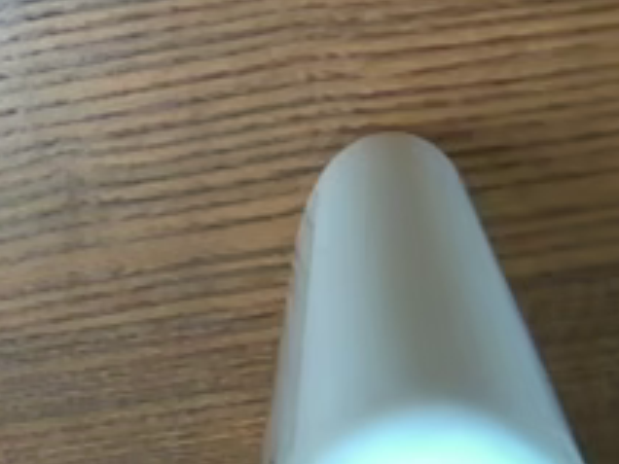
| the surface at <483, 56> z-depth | 0.15m. |
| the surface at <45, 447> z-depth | 0.17m. |
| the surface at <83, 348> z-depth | 0.16m. |
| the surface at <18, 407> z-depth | 0.17m. |
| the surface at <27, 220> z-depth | 0.16m. |
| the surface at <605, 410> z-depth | 0.16m. |
